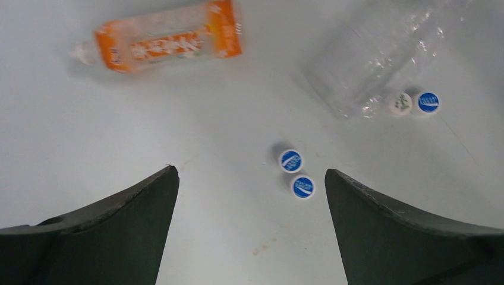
**Question:** Which is positioned farther from the gripper's fingertips, the white cap at [425, 100] or the orange bottle?
A) the orange bottle
B) the white cap
**Answer:** B) the white cap

**Question:** Can you tell me whether the blue-topped cap at [291, 158] is within 14 inches of the gripper's fingertips in a straight line?
A) No
B) Yes
**Answer:** B) Yes

